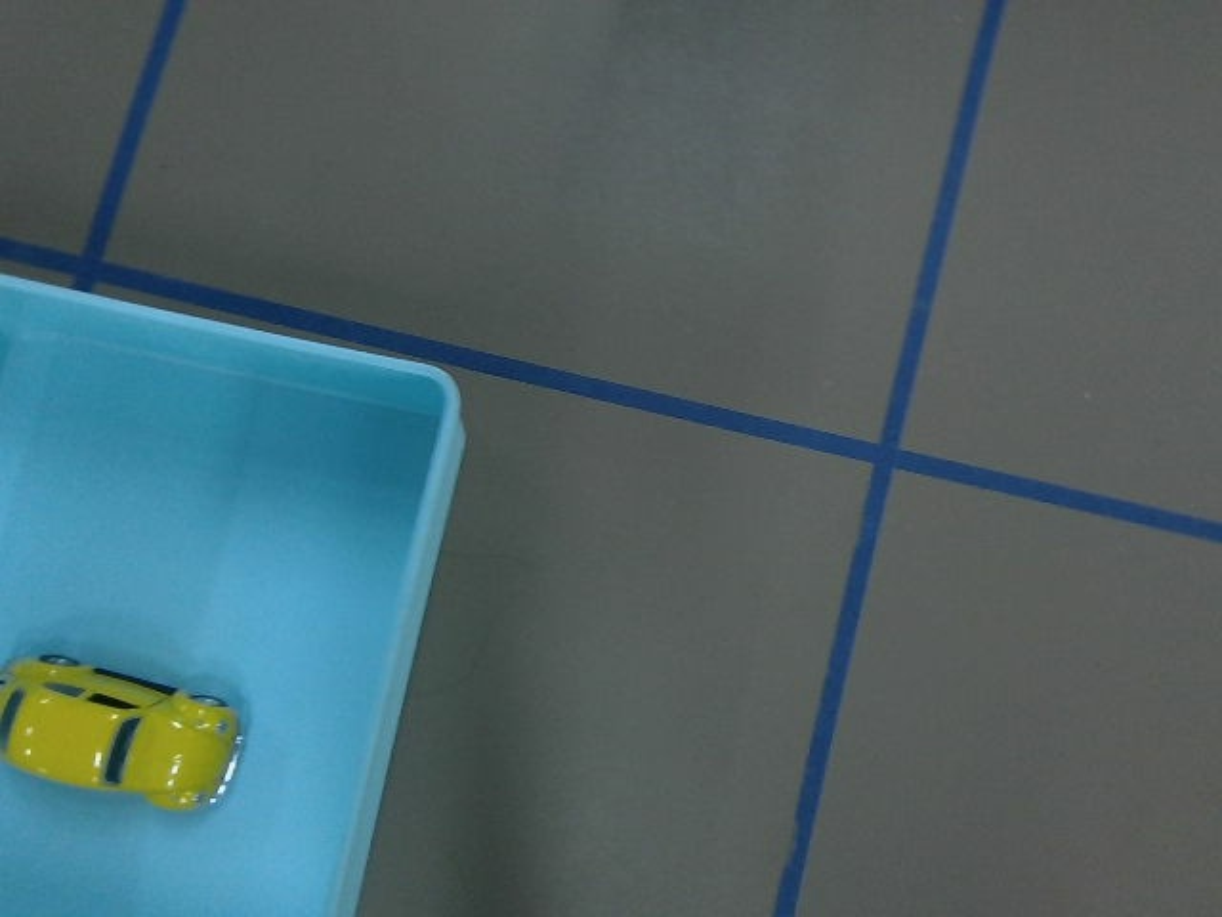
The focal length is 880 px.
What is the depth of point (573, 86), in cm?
44.1
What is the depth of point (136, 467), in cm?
41.6
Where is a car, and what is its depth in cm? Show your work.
Pixel: (86, 726)
Edges: (99, 789), (130, 674)
Span in pixels = √((130 − 99)² + (789 − 674)²) = 119 px
True span ≈ 5.2 cm
Distance from the camera = focal length × true span / span in pixels = 880 × 5.2 / 119 = 38.5 cm
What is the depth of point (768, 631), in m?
0.43
